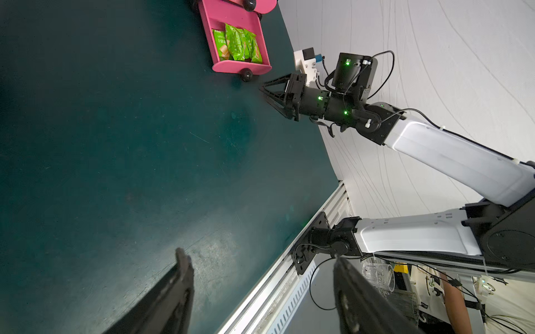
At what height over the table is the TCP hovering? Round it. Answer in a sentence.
To bring its tips level with the table, the hand must descend 0.26 meters.
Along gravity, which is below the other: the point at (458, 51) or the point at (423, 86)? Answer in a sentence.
Of the point at (458, 51) and the point at (423, 86), the point at (423, 86) is lower.
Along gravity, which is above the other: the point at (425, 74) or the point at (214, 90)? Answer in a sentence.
The one that's higher is the point at (425, 74).
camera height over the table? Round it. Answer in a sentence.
The camera is 0.34 meters above the table.
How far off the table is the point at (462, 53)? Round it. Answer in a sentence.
Relative to the table, the height of the point at (462, 53) is 0.39 meters.
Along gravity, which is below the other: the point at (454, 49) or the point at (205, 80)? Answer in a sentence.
The one that's lower is the point at (205, 80).
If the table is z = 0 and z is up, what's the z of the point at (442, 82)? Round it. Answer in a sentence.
Measured up from the table, the point at (442, 82) is at 0.34 meters.
